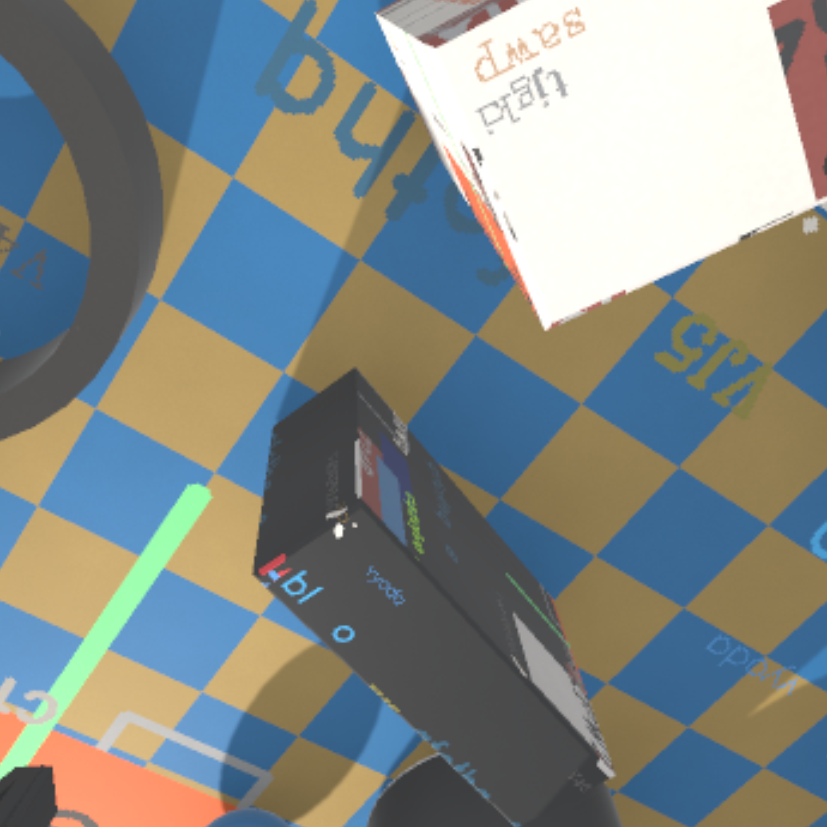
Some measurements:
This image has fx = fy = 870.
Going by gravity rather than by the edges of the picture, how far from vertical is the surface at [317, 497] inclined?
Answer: 0 deg
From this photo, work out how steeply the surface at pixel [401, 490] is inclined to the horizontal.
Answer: 90 deg
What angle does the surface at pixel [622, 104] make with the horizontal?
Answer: 0 deg
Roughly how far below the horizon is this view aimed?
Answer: 64 deg
